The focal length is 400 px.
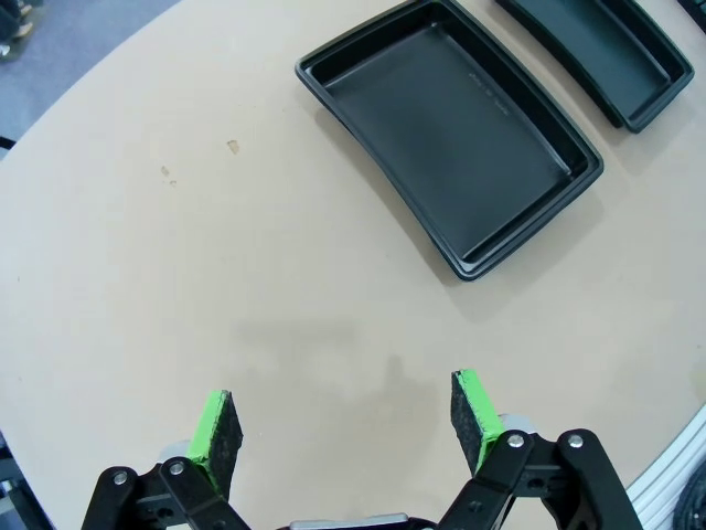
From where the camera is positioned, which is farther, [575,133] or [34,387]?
[34,387]

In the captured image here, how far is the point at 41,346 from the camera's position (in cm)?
27.0

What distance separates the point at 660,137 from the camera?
0.882 feet

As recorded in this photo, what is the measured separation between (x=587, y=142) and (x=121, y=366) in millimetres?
384

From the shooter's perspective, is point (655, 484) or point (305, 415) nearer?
point (305, 415)

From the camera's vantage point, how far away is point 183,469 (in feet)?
0.291

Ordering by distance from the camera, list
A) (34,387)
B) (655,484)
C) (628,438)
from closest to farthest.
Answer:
(628,438), (34,387), (655,484)

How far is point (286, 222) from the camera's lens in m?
0.273

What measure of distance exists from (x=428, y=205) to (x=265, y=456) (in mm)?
209

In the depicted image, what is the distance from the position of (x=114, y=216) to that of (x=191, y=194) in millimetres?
72

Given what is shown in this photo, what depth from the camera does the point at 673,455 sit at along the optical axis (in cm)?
32.9

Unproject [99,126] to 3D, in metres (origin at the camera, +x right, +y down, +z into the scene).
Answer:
(-0.226, -0.129, 0.291)

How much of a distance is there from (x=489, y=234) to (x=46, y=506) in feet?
1.534

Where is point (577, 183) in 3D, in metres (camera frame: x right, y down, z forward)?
(0.155, -0.059, 0.241)

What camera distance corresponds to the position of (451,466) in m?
0.250

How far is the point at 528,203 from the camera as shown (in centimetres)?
26.6

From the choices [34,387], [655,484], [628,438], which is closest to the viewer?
[628,438]

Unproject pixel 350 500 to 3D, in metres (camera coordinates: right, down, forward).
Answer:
(-0.002, 0.163, 0.249)

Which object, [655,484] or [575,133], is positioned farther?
[655,484]

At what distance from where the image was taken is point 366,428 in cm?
25.5

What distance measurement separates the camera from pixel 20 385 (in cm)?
26.7

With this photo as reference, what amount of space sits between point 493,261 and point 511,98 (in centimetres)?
13.9

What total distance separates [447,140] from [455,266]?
0.099m
